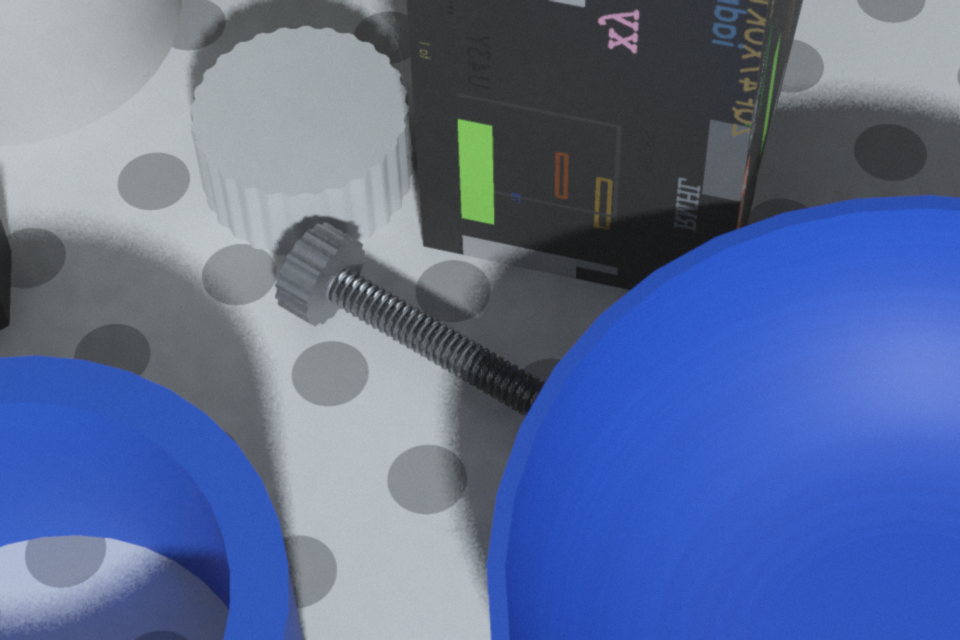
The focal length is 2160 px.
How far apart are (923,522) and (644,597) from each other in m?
0.06

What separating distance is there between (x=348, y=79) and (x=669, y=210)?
0.249 feet

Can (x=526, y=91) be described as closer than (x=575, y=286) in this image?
Yes

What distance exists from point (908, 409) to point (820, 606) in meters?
0.04

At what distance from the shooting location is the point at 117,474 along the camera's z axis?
1.260 ft

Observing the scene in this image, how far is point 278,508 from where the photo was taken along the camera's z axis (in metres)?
0.41

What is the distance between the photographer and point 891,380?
40.7cm

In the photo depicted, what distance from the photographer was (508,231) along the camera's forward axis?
0.43 m

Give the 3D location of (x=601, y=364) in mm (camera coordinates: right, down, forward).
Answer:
(21, 8, 380)

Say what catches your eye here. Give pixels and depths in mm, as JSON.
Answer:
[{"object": "cap", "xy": [302, 137], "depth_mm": 434}]

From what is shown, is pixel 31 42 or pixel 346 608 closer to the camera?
pixel 346 608

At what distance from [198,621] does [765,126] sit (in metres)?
0.15

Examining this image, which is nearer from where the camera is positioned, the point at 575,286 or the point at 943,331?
the point at 943,331

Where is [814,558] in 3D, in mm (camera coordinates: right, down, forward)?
(62, 44, 398)

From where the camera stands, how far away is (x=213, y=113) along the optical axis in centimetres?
43.8

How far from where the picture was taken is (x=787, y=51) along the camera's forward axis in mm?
457

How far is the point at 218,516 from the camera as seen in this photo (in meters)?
0.35

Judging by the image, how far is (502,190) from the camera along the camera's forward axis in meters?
0.42
